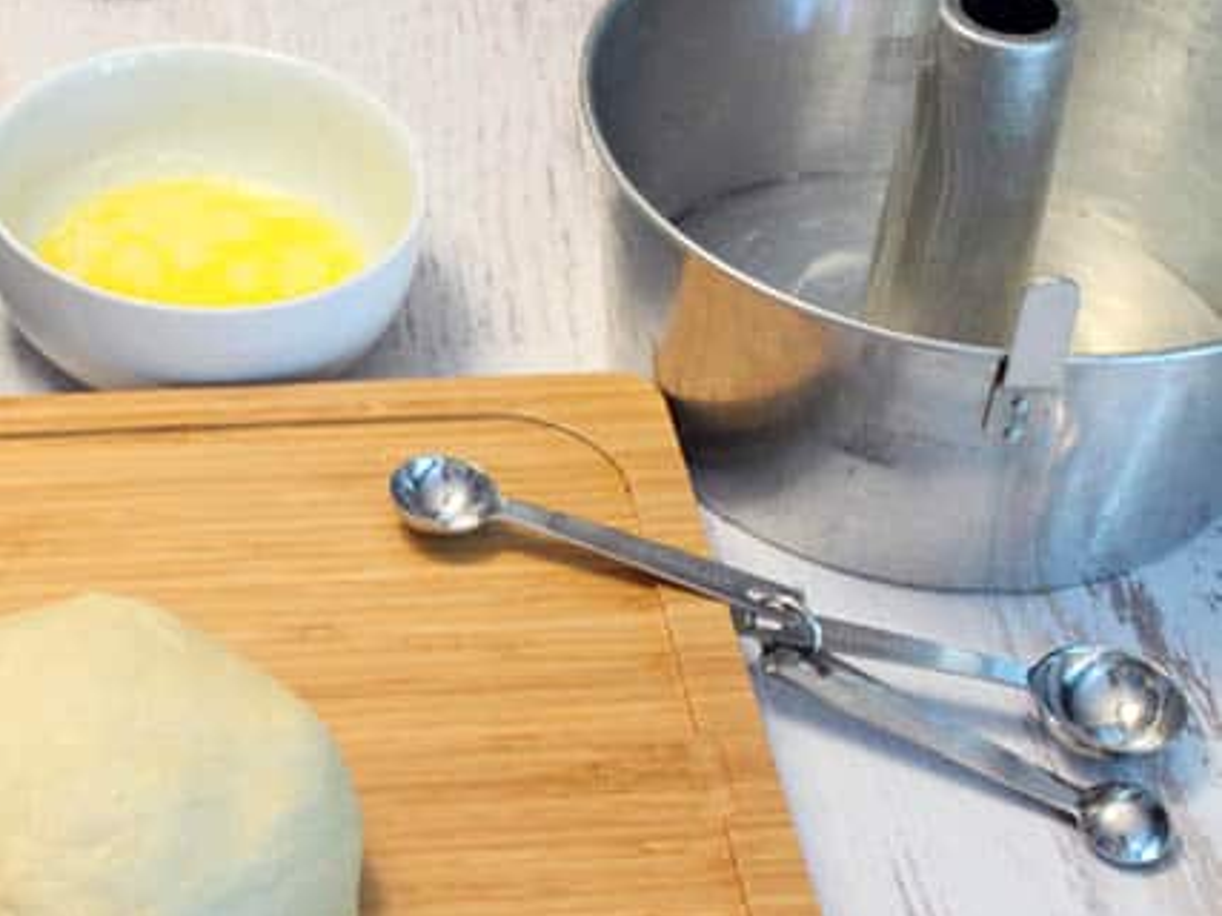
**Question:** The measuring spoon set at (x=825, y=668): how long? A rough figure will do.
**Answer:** Probably 0.25 m.

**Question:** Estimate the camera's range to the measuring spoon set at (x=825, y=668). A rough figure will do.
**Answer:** Maybe 0.98 m.

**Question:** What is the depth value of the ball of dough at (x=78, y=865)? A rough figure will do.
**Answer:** Maybe 0.85 m.

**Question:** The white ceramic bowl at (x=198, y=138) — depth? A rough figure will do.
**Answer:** I'd say 1.13 m.

